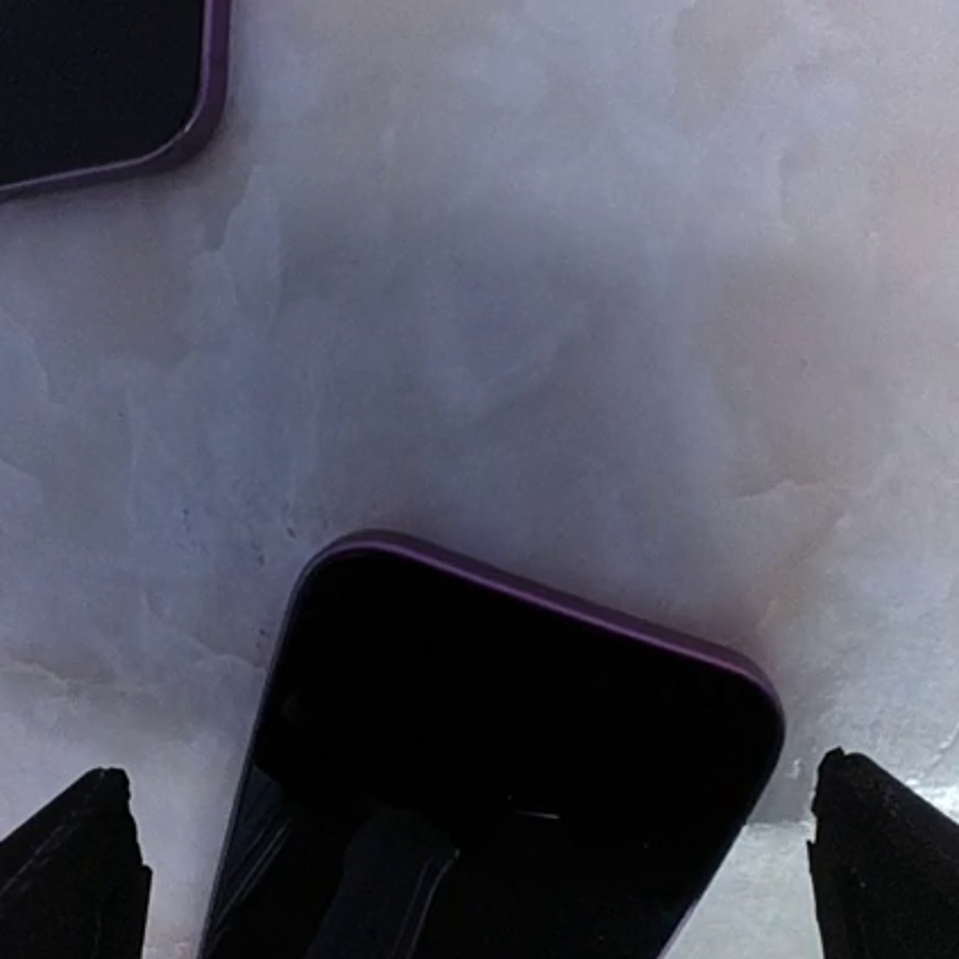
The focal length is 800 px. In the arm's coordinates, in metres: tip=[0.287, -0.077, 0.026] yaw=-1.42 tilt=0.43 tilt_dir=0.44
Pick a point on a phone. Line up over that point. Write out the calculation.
Phone: pixel (499, 769)
Where the gripper would land: (483, 782)
Offset right in the picture ≈ 0.002 m
Offset up in the picture ≈ 0.002 m
Picture right, in the arm's axes = (cos(yaw), sin(yaw)) = (cos(-1.42), sin(-1.42)) = (0.150, -0.989)
Picture up, in the arm's axes = (-sin(yaw), cos(yaw)) = (0.989, 0.150)
Move = offset right × picture right + offset up × picture up = 0.002 × (0.150, -0.989) + 0.002 × (0.989, 0.150) = (0.002, -0.002) m
New position = tip + move = (0.287, -0.077) + (0.002, -0.002) = (0.289, -0.079) m
Distance to move = √(0.002² + (-0.002)²) = 0.003 m
Already lined up (within 0.02 m)? 0.003 < 0.02, so yes
